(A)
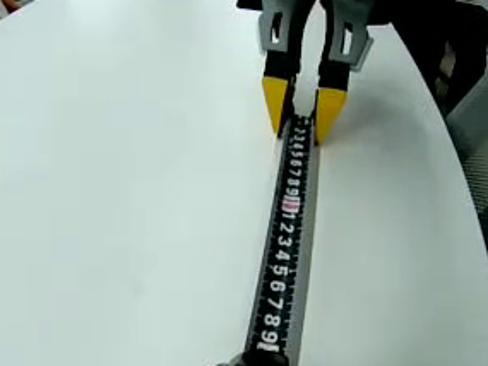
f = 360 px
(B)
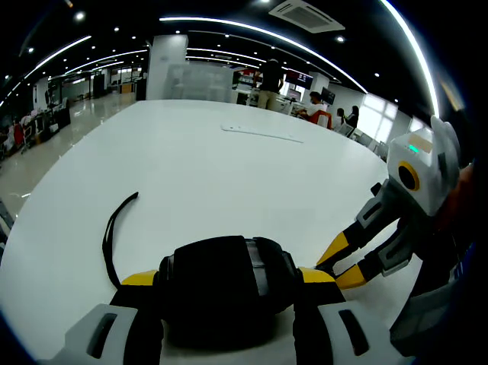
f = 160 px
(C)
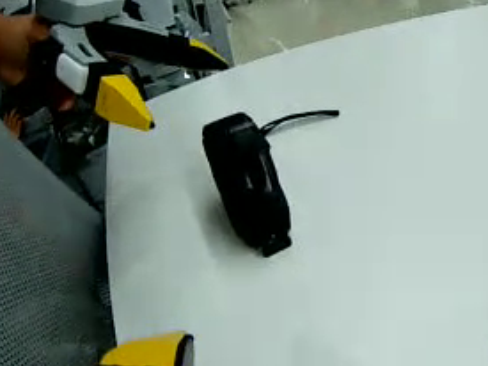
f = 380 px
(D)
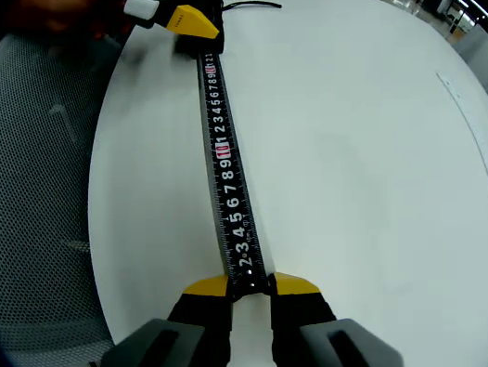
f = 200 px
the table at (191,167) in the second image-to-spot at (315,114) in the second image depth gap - 262.9 cm
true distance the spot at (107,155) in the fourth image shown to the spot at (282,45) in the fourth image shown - 24.1 cm
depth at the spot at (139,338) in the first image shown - 17.9 cm
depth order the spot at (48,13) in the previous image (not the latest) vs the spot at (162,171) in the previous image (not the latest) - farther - the spot at (162,171) in the previous image (not the latest)
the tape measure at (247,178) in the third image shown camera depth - 27.8 cm
